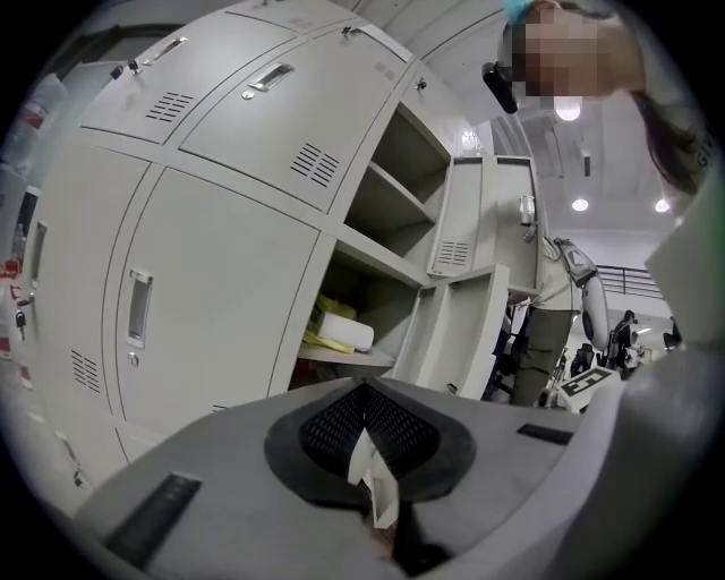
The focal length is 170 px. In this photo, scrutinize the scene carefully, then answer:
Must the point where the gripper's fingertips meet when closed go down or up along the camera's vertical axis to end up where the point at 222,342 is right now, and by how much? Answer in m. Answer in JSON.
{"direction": "down", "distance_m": 0.021}

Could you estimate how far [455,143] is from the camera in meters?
0.45

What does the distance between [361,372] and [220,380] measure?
0.42 meters

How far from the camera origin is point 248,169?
0.620 ft

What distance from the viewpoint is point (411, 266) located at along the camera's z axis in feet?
1.23

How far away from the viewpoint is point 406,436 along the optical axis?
63 mm

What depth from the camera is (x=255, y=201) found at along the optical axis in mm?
203

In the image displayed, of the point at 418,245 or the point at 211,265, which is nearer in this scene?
the point at 211,265

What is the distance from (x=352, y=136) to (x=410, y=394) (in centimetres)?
40.1

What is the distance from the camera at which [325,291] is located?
0.64 meters

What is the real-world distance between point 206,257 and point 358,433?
260 millimetres

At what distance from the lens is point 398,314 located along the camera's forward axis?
0.51 meters

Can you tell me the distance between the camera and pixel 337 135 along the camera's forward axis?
9.77 inches

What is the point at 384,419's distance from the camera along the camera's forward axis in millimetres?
79

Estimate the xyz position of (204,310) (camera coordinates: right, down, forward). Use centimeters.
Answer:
(-21.4, 2.8, 18.3)

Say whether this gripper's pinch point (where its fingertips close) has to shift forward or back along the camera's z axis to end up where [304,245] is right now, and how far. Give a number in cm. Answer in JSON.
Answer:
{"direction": "forward", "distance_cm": 13.9}

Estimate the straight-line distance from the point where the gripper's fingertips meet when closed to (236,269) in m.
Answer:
0.22

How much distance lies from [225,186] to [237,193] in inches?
0.79

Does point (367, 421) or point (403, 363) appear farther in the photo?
point (403, 363)

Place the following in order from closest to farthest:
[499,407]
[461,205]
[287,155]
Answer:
[499,407] → [287,155] → [461,205]

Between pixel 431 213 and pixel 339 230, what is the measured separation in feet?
1.15

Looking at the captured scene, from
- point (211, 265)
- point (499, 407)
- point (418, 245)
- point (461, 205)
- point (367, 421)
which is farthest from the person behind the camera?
point (418, 245)

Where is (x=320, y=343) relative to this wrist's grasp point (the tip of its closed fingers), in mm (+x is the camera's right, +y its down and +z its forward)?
(-101, 64, 252)

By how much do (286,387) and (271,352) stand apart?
72 mm

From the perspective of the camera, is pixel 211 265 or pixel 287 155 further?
pixel 287 155

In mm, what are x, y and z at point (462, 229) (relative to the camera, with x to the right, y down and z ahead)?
(262, -161, 395)

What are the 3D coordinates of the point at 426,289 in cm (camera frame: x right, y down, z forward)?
(15.7, -0.3, 40.3)
